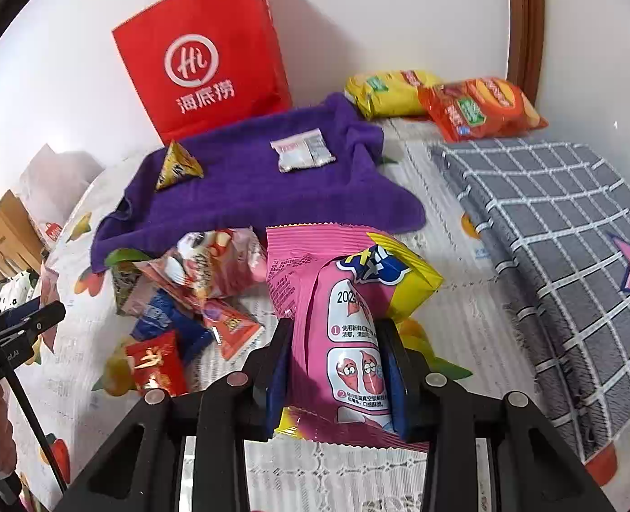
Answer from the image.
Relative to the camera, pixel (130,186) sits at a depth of 0.33 meters.
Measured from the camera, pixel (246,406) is 0.07 meters away.
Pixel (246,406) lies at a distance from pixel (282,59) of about 0.52 meters.
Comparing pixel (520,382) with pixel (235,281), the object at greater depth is pixel (235,281).
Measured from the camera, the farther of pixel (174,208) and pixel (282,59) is pixel (282,59).
